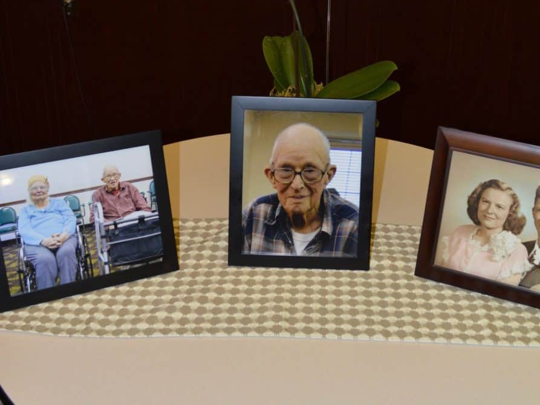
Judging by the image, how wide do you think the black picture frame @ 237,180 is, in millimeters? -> 237 millimeters.
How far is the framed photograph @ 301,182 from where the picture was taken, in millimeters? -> 1752 millimeters.
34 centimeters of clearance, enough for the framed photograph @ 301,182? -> Yes.
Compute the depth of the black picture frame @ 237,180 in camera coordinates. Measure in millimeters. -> 1770 millimeters.
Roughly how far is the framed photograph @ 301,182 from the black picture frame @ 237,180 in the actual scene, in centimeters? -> 10.7 centimeters.
